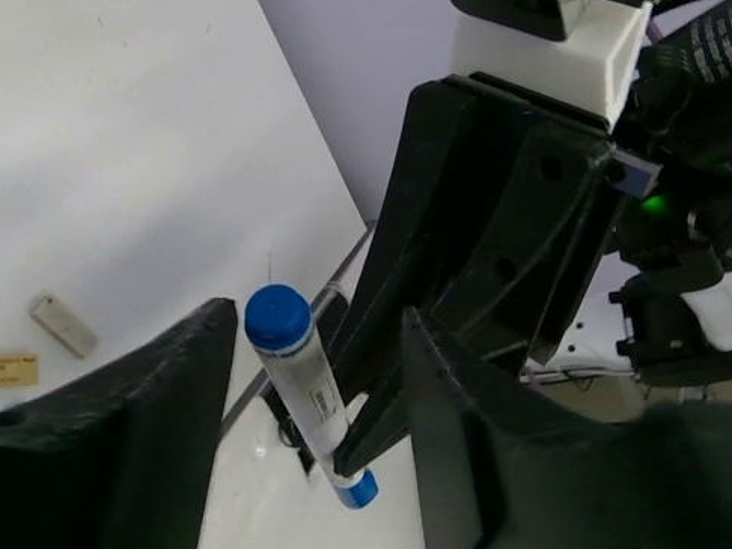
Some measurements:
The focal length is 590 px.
**Question:** Taking depth into account, what's the distance between the point at column 124, row 331 and the point at column 713, row 328?
**Answer:** The distance is about 45.9 centimeters.

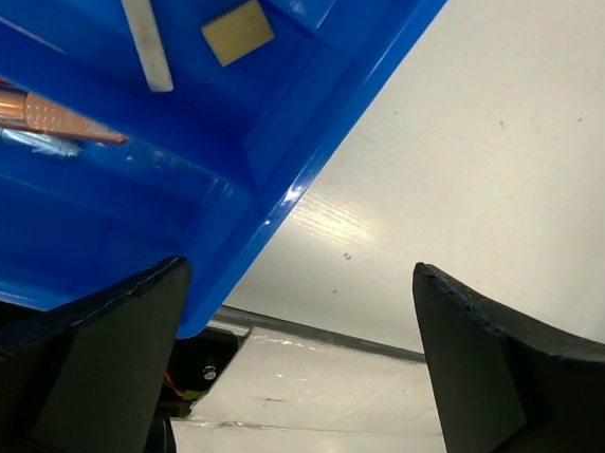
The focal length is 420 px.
**Question:** Taking depth into account, what's the distance between the point at column 86, row 439 and the point at column 335, row 86?
**Answer:** The distance is about 16.3 centimeters.

